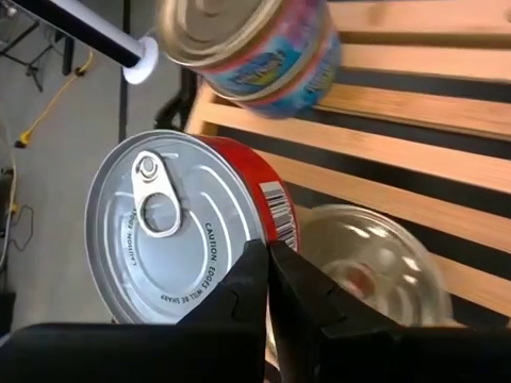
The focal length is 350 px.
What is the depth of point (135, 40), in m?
1.875
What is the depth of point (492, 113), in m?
0.169
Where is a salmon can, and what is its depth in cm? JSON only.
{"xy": [188, 197], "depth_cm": 12.9}
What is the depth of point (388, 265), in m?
0.145
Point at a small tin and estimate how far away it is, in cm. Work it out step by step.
Position in the image: (297, 90)
Edges: (244, 107), (341, 51)
Span in the image = sqrt((341 - 244)^2 + (107 - 51)^2) = 112 px
Physical span ≈ 6.9 cm
Depth = focal length * physical span / span in the image = 350 * 6.9 / 112 = 21.6 cm
